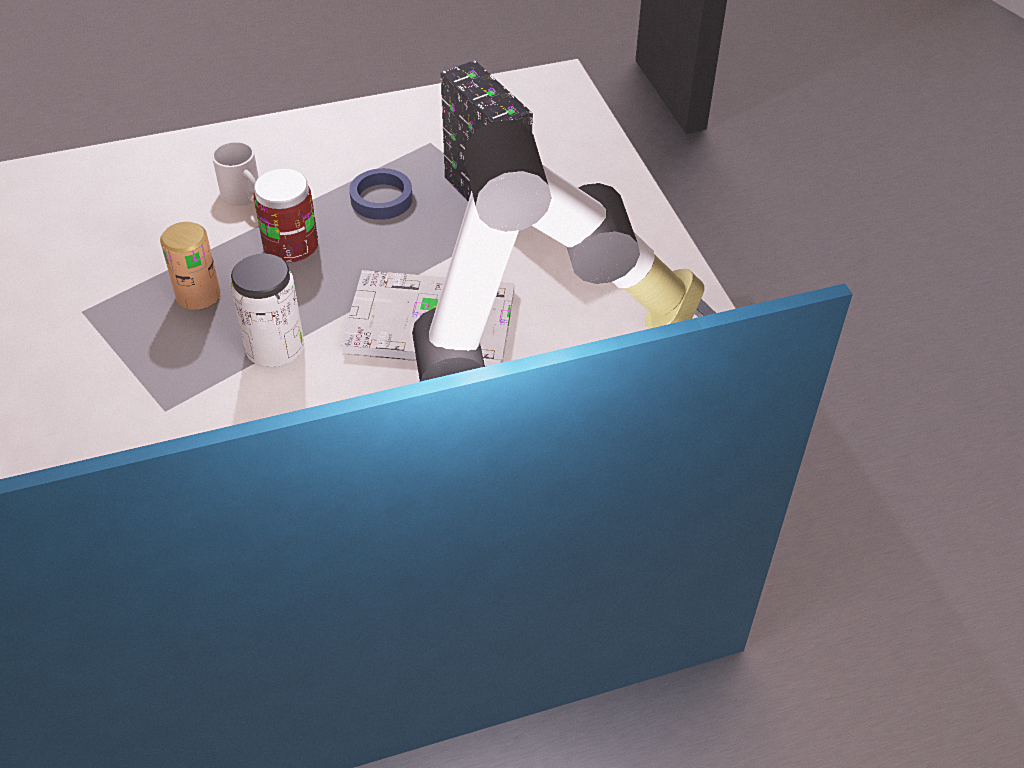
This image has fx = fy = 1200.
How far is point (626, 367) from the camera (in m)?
1.444
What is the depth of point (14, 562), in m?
1.352
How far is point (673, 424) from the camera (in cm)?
156.1
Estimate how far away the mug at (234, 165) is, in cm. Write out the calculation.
Actual size ~ 10.2 cm
Endpoints: (230, 142), (242, 204)
Size in the image = sqrt((242 - 230)**2 + (204 - 142)**2) = 63 px
Distance = focal length * actual size / size in the image = 1200 * 10.2 / 63 = 194.3 cm
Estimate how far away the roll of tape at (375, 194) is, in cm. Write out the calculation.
Actual size ~ 9.9 cm
Endpoints: (350, 197), (411, 190)
Size in the image = sqrt((411 - 350)**2 + (197 - 190)**2) = 61 px
Distance = focal length * actual size / size in the image = 1200 * 9.9 / 61 = 194.8 cm
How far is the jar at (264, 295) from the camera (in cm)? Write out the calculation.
Actual size ~ 16.2 cm
Endpoints: (255, 254), (280, 365)
Size in the image = sqrt((280 - 255)**2 + (365 - 254)**2) = 114 px
Distance = focal length * actual size / size in the image = 1200 * 16.2 / 114 = 170.5 cm
